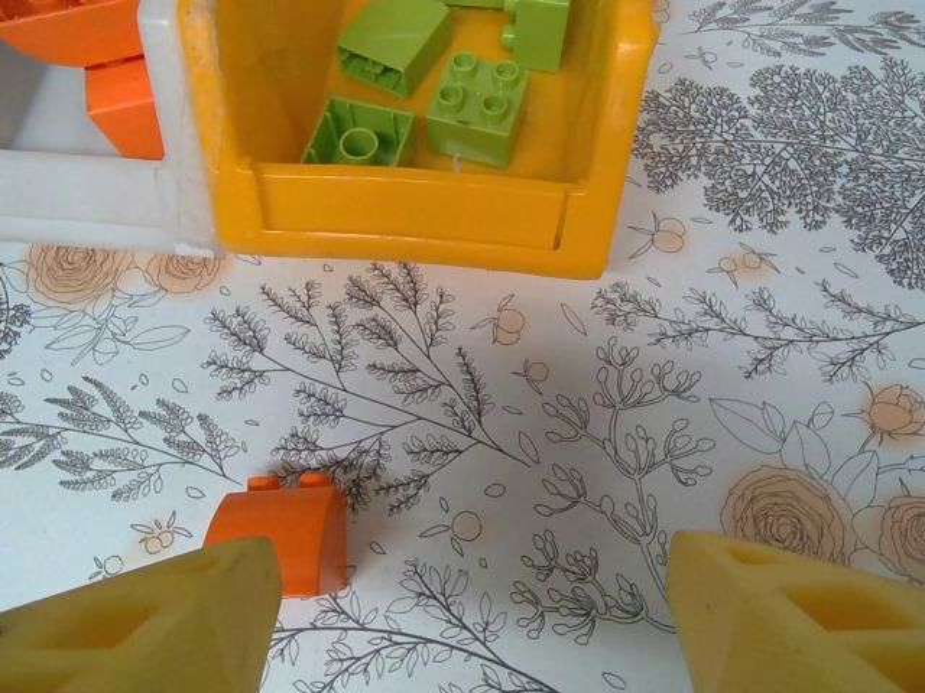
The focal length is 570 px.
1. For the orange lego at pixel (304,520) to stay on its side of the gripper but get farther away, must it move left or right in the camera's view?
Left
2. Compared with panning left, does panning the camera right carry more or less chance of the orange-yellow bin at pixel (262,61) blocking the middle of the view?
Less
